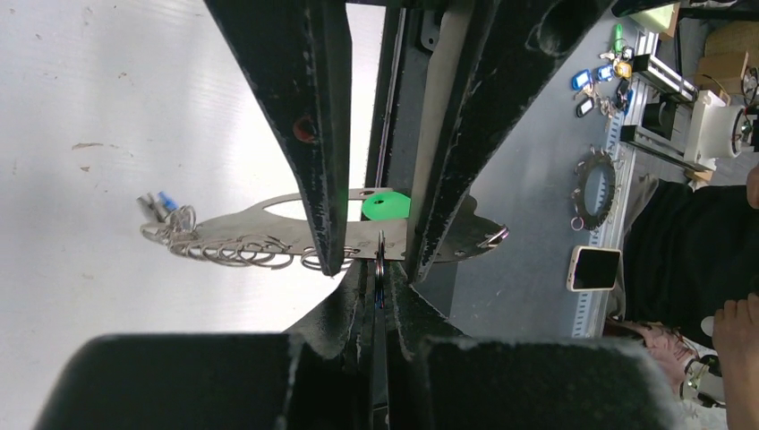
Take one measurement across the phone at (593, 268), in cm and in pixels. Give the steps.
Physical span ~ 7.9 cm
Edges: (591, 290), (596, 247)
Apparent span = sqrt((596 - 591)**2 + (290 - 247)**2) = 43 px
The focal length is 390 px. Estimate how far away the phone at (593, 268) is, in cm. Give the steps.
Distance from the camera = focal length * physical span / apparent span = 390 * 7.9 / 43 = 71.7 cm
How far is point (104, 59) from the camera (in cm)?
27.0
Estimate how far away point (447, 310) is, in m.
0.505
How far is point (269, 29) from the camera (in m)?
0.062
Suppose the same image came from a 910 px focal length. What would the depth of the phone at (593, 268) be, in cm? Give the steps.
Distance from the camera = focal length * physical span / apparent span = 910 * 7.9 / 43 = 167.2 cm
